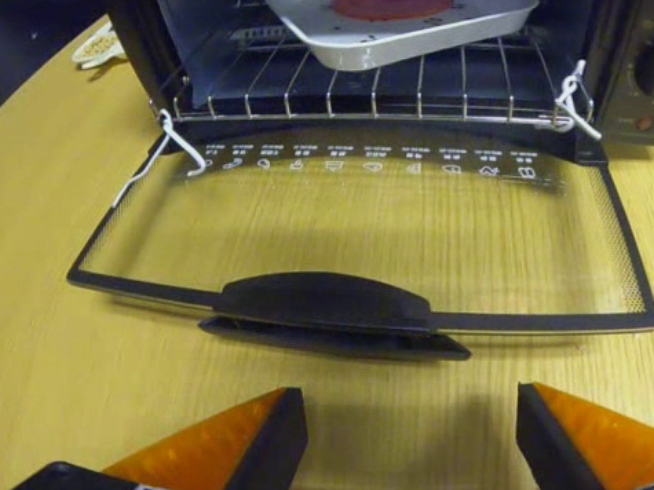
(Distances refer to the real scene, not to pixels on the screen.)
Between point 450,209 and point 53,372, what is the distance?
250 millimetres

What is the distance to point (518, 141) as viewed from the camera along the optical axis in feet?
0.75

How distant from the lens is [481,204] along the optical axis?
0.754 ft

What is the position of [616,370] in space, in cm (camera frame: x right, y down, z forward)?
(12.3, 6.8, 16.2)

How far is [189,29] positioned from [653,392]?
0.33 metres

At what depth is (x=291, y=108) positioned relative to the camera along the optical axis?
24.5cm

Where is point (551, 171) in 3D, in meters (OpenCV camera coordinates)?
(0.129, -0.048, 0.235)

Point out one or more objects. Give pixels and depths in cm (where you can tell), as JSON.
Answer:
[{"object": "black toaster oven", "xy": [415, 10], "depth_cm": 21.8}, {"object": "glass door", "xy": [373, 230]}]

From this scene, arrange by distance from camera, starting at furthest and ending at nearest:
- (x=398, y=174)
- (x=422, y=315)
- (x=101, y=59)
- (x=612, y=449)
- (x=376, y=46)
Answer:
1. (x=101, y=59)
2. (x=398, y=174)
3. (x=376, y=46)
4. (x=422, y=315)
5. (x=612, y=449)

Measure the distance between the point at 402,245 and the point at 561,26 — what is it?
0.562ft

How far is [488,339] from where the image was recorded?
0.19 meters

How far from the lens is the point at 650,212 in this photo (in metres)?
0.21

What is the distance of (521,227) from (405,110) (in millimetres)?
94

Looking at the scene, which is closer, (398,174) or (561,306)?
(561,306)

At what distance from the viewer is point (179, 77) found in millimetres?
242

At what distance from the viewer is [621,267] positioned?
191 millimetres

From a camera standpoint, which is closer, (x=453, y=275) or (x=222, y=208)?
(x=453, y=275)

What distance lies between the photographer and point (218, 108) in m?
0.25
